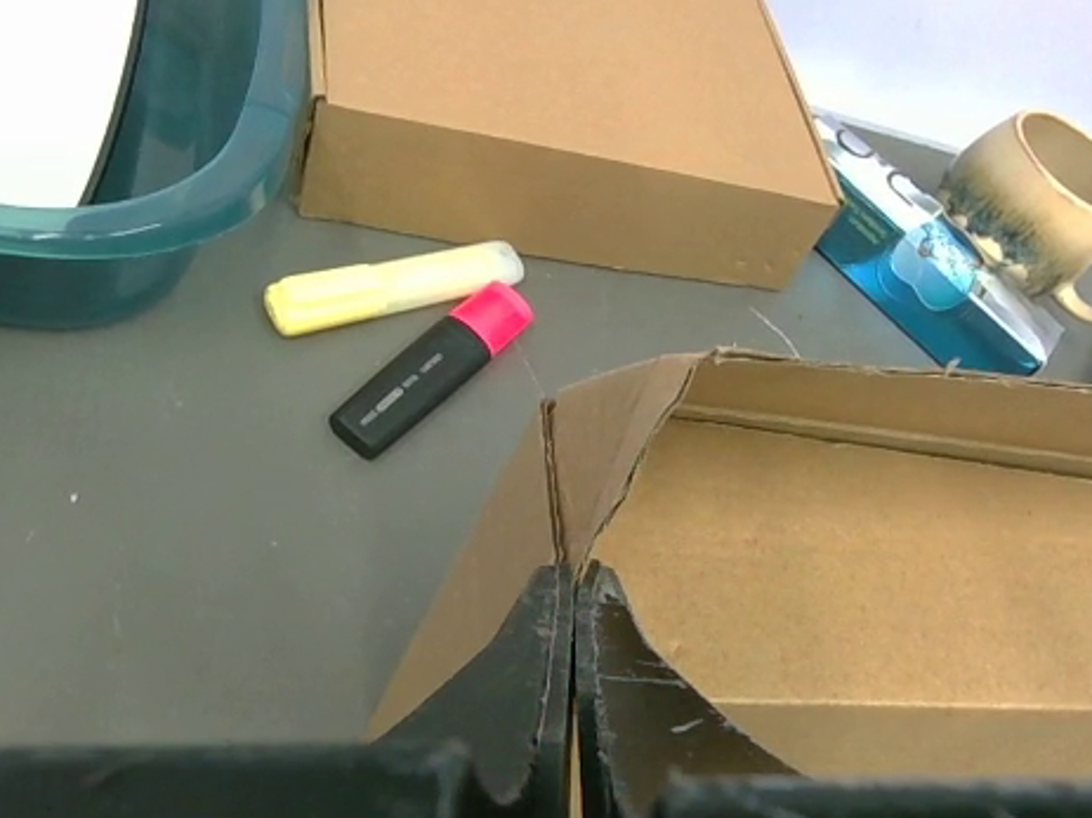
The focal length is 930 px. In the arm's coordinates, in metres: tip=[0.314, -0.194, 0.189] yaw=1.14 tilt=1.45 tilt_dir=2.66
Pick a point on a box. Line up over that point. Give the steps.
Box: pixel (935, 578)
Where the gripper would land: (574, 591)
Gap right in the picture ≈ 0.081 m
Gap up in the picture ≈ 0.020 m
Picture right, in the arm's axes = (cos(yaw), sin(yaw)) = (cos(1.14), sin(1.14)) = (0.418, 0.909)
Picture up, in the arm's axes = (-sin(yaw), cos(yaw)) = (-0.909, 0.418)
Move = gap right × picture right + gap up × picture up = 0.081 × (0.418, 0.909) + 0.020 × (-0.909, 0.418) = (0.016, 0.082) m
Goal = tip + move = (0.314, -0.194) + (0.016, 0.082) = (0.330, -0.112) m
Distance to move = √(0.016² + 0.082²) = 0.084 m
Already lined up (within 0.02 m)? 0.084 ≥ 0.02, so no
